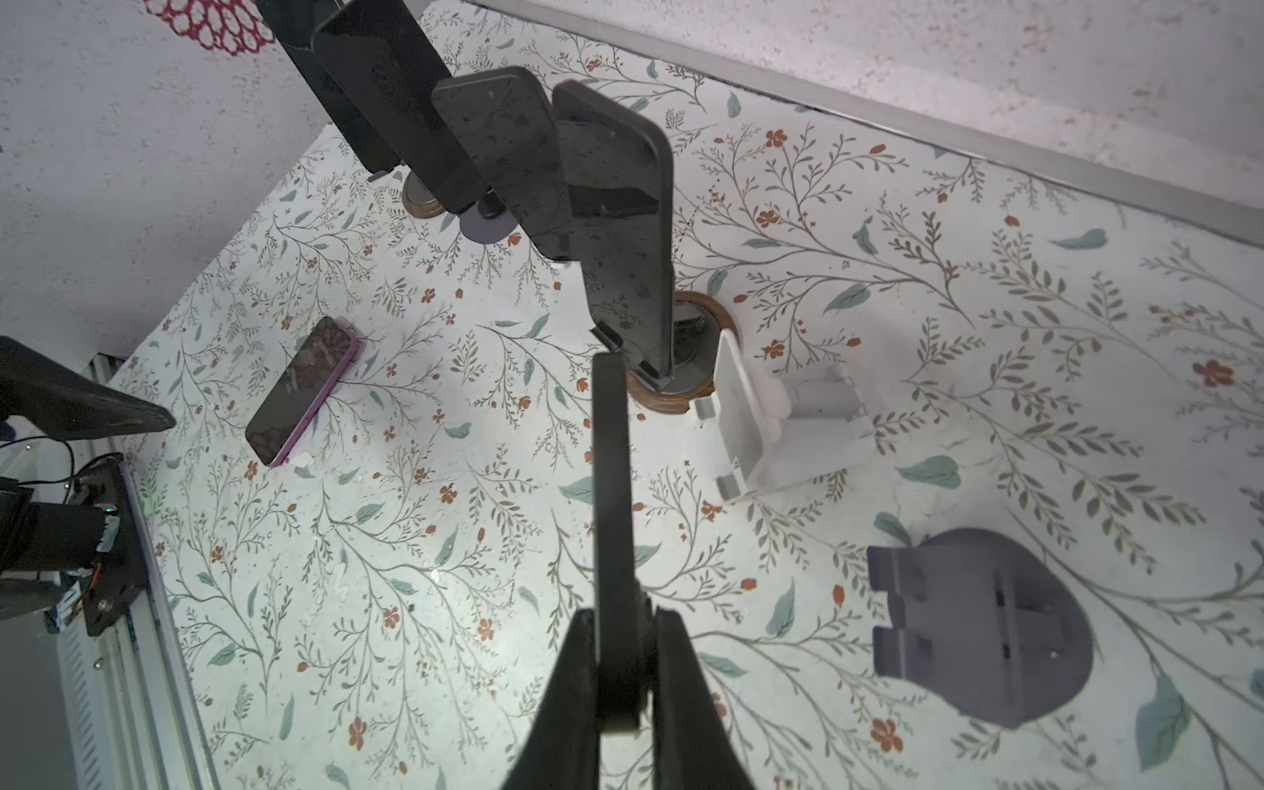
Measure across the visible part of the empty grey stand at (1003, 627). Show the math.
Physical size ≈ 10.5 cm
Edges: (872, 635), (1088, 622)
Size in pixels = √((1088 - 872)² + (635 - 622)²) = 216 px
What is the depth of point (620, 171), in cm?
18.7
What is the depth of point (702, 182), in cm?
38.5
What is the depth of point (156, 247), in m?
0.631
